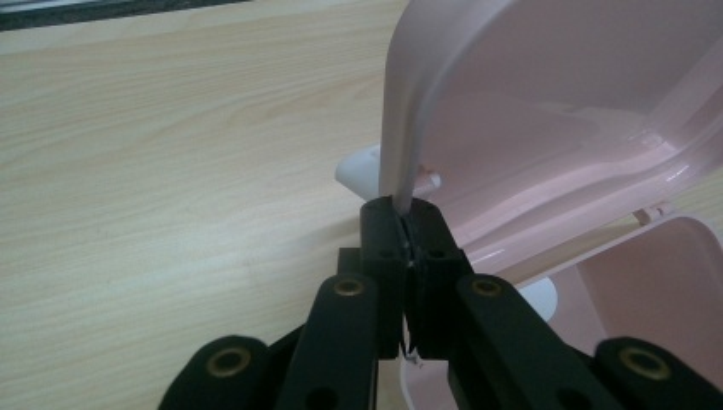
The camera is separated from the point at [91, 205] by 29 cm.
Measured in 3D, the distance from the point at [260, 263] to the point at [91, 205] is 14 cm.
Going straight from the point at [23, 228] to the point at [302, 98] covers 24 cm.
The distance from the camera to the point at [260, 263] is 30 cm.
